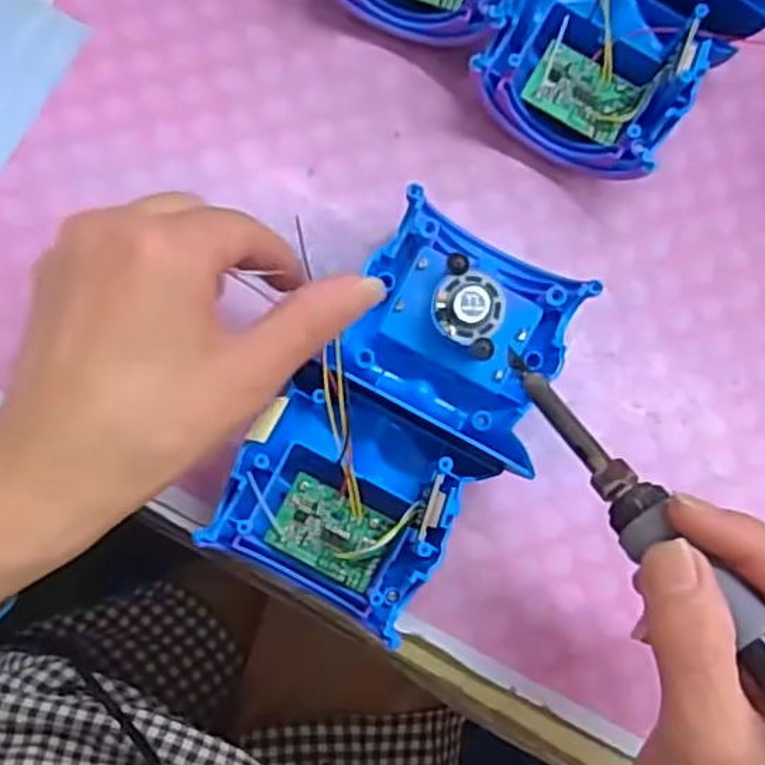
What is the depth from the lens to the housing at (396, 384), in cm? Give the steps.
Edges: (500, 253), (314, 595)
True span parallel to the image plane ≈ 14.8 cm
Apparent span = √((500 - 314)² + (595 - 253)²) = 389 px
Focal length ≈ 790 px
Depth = focal length · true span / apparent span = 790 · 14.8 / 389 = 30.1 cm
